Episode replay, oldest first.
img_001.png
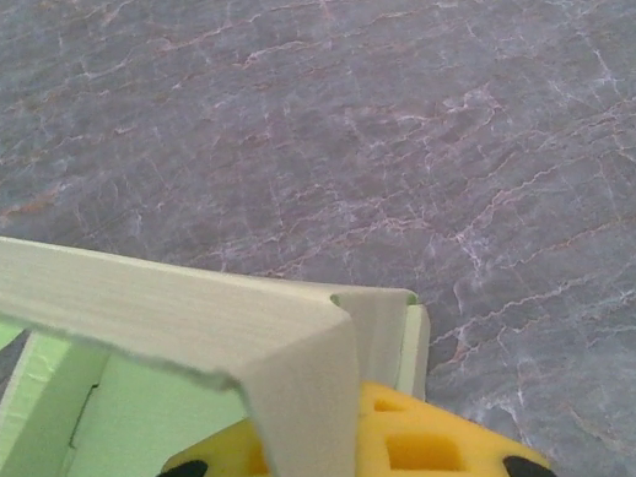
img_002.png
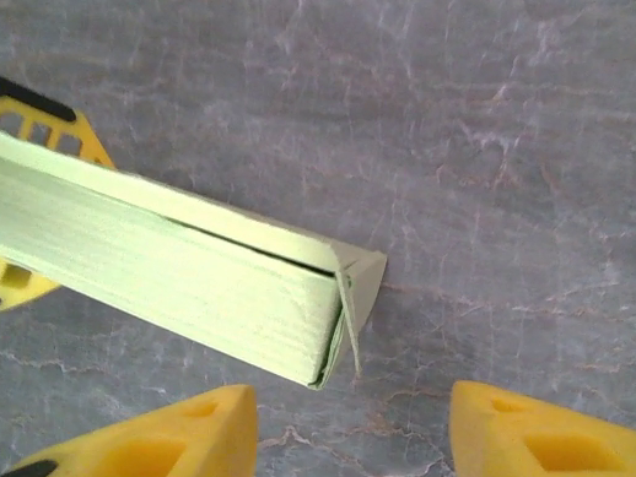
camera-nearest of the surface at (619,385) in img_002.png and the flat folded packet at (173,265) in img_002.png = flat folded packet at (173,265) in img_002.png
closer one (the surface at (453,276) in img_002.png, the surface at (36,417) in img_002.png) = surface at (453,276) in img_002.png
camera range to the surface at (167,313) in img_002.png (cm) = 17
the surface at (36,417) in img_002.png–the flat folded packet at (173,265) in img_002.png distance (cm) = 19
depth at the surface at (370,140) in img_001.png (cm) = 25
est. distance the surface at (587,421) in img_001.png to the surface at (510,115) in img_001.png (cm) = 15
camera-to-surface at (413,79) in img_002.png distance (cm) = 27
